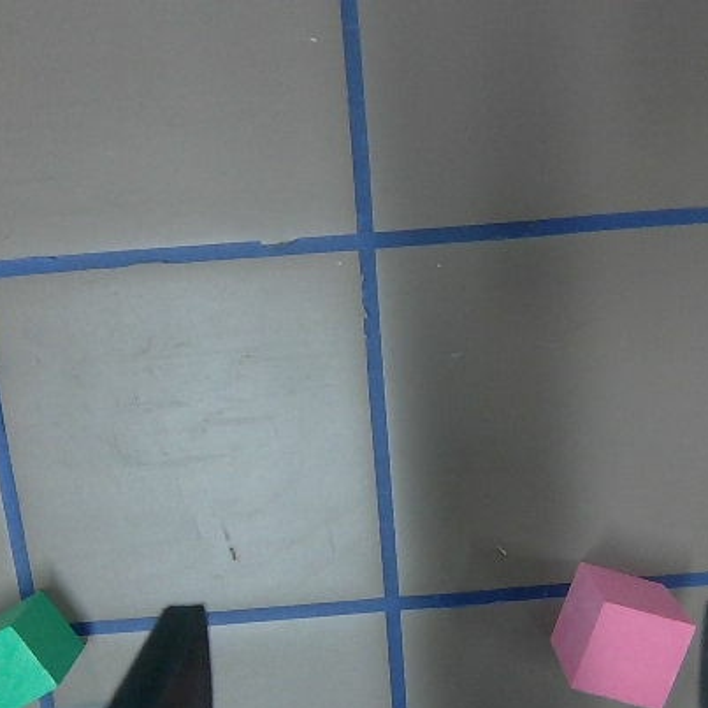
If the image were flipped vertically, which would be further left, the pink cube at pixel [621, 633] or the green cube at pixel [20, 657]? The green cube
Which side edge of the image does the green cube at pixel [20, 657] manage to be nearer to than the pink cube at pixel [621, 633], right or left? Left
